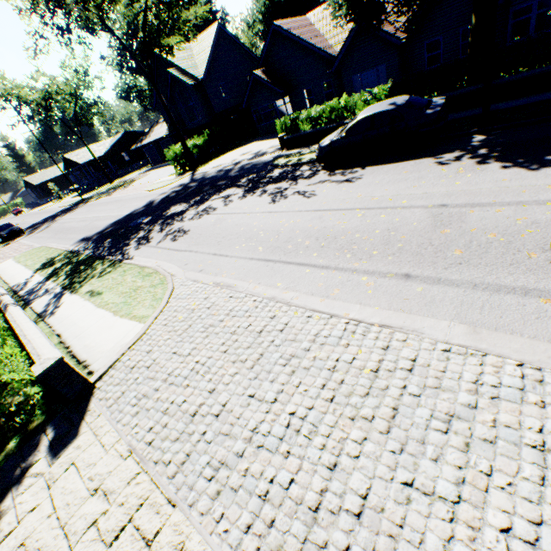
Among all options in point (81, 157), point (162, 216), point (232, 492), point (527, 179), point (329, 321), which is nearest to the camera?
point (232, 492)

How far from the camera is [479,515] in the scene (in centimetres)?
230

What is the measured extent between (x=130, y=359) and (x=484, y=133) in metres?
12.3

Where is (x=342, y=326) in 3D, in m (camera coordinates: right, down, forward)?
(1.08, 0.83, 4.47)

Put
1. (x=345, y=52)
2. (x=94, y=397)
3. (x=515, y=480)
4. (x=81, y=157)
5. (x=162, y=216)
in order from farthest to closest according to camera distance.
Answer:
1. (x=81, y=157)
2. (x=345, y=52)
3. (x=162, y=216)
4. (x=94, y=397)
5. (x=515, y=480)

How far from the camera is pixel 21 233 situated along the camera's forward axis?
98.9 feet

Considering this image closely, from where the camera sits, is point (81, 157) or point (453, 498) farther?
point (81, 157)

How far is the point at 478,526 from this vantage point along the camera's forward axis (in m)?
2.26

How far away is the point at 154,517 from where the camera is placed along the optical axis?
3188 mm

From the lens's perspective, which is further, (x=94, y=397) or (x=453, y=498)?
(x=94, y=397)

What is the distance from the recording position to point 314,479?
9.59 ft

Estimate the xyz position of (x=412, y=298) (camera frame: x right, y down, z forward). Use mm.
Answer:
(2231, 371, 4477)

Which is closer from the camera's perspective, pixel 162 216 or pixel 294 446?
pixel 294 446

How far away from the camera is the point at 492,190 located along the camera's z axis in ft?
20.4

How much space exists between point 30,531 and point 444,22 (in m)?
27.4

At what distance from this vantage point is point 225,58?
32.2 m

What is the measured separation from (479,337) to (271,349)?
9.58 ft

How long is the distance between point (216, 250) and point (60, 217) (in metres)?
33.5

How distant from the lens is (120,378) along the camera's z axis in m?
5.35

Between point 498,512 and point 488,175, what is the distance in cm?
722

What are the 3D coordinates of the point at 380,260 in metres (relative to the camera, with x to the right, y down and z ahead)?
(2.12, -0.30, 5.54)

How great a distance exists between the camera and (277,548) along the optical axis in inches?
102

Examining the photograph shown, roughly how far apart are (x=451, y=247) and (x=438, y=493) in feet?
13.3
